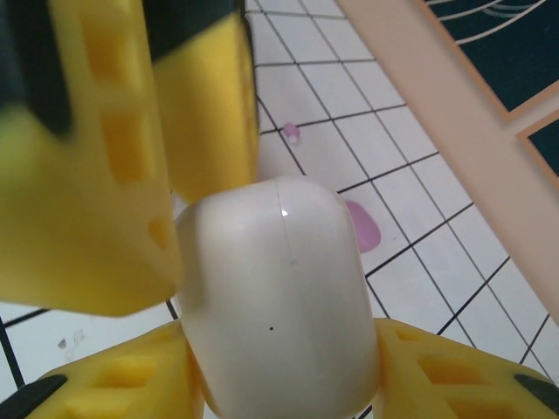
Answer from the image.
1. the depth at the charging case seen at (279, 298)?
71mm
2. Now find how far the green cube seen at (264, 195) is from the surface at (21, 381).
Not visible
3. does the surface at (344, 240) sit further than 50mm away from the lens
Yep
